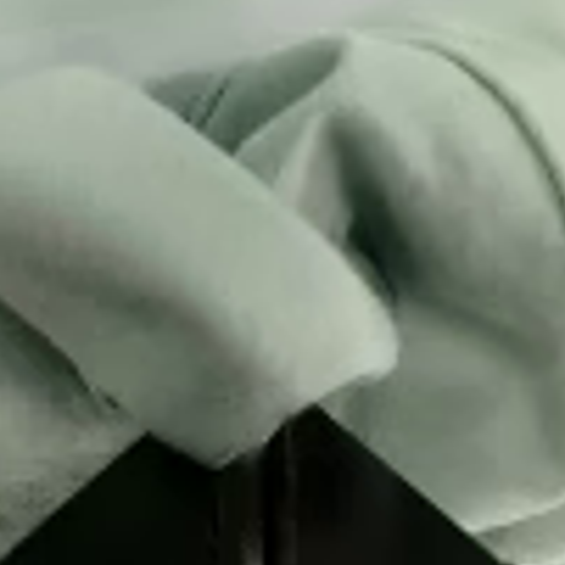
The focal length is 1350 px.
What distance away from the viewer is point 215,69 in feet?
0.56

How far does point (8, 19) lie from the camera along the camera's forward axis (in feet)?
0.48

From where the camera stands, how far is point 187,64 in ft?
0.55

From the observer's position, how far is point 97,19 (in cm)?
15.5
